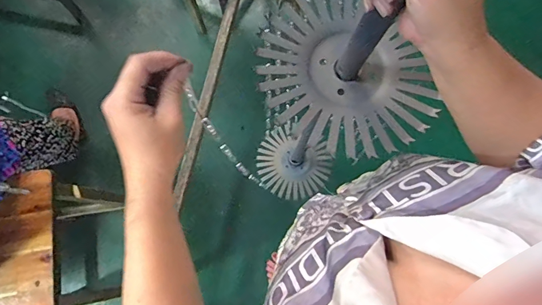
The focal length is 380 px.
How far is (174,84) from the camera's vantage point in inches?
13.59

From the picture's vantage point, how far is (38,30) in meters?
1.628

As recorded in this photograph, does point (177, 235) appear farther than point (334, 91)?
No

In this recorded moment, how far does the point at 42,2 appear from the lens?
4.958 ft

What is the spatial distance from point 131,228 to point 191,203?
99.4 cm

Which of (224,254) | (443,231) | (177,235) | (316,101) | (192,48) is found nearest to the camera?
(443,231)

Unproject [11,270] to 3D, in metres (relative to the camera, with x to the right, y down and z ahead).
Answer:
(-0.503, 0.229, 0.742)

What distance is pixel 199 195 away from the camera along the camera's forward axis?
4.375 ft

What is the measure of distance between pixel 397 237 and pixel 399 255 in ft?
0.089

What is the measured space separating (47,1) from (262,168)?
114.9 centimetres

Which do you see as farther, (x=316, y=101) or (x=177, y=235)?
(x=316, y=101)

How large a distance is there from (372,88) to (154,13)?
175.6 cm

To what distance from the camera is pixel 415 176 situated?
345 mm

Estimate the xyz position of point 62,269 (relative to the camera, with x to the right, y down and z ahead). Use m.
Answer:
(-0.719, 0.405, 1.318)

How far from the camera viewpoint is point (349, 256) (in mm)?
300

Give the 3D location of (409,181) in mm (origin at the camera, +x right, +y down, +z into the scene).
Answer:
(125, 27, 345)

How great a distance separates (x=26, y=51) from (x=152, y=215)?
168.3cm

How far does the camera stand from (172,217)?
1.177 feet

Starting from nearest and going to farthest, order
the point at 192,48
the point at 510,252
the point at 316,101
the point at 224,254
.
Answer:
the point at 510,252 → the point at 316,101 → the point at 224,254 → the point at 192,48

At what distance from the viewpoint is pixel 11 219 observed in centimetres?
75.7

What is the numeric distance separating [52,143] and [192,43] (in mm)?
1071

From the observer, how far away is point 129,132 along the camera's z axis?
0.320 metres

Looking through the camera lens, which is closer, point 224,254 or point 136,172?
point 136,172
